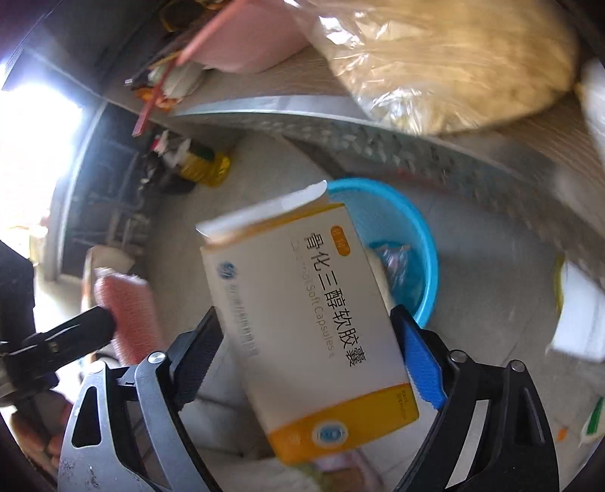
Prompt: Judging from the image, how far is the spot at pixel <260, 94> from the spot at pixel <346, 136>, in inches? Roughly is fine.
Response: It's about 5 inches.

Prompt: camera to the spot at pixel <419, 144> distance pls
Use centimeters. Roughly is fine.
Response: The spot at pixel <419, 144> sits about 11 centimeters away.

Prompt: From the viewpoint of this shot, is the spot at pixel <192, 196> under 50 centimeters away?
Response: No.

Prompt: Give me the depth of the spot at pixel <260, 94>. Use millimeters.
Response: Depth: 215 millimeters.

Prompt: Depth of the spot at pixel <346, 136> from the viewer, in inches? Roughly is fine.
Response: 7 inches from the camera.

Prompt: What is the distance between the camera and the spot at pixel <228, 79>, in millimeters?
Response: 299 millimeters or so.

